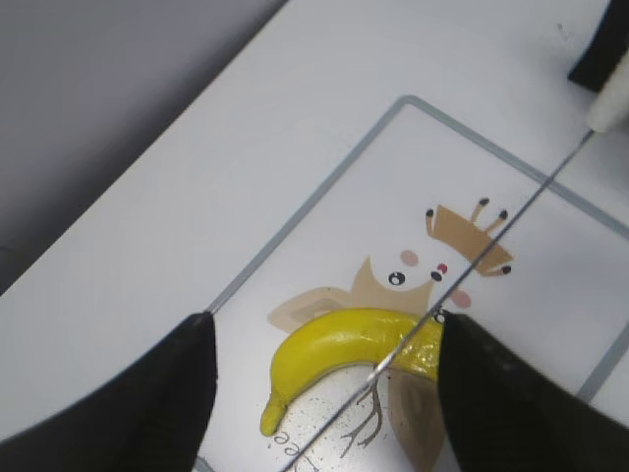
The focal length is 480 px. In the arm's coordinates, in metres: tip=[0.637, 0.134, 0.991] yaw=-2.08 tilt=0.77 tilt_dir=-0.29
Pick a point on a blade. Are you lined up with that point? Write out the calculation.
Blade: at (385, 363)
Spot straight below the gripper: (389, 390)
Error right in the picture ≈ 0.000 m
Error up in the picture ≈ 0.015 m
Picture right, in the arm's axes = (cos(yaw), sin(yaw)) = (cos(-2.08), sin(-2.08)) = (-0.487, -0.873)
Picture up, in the arm's axes = (-sin(yaw), cos(yaw)) = (0.873, -0.487)
Move = error right · picture right + error up · picture up = 0.000 · (-0.487, -0.873) + 0.015 · (0.873, -0.487) = (0.013, -0.007) m
Target = tip + move = (0.637, 0.134) + (0.013, -0.007) = (0.650, 0.127) m
Length of the move = √(0.013² + (-0.007)²) = 0.015 m
Lined up (within 0.02 m)? 0.015 < 0.02, so yes
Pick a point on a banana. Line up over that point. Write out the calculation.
Banana: at (341, 338)
Spot straight below the gripper: (389, 390)
Error right in the picture ≈ -0.026 m
Error up in the picture ≈ 0.029 m
Picture right, in the arm's axes = (cos(yaw), sin(yaw)) = (cos(-2.08), sin(-2.08)) = (-0.487, -0.873)
Picture up, in the arm's axes = (-sin(yaw), cos(yaw)) = (0.873, -0.487)
Move = error right · picture right + error up · picture up = -0.026 · (-0.487, -0.873) + 0.029 · (0.873, -0.487) = (0.038, 0.009) m
Target = tip + move = (0.637, 0.134) + (0.038, 0.009) = (0.675, 0.143) m
Length of the move = √(0.038² + 0.009²) = 0.039 m
Lined up before moving (within 0.02 m)? 0.039 ≥ 0.02, so no
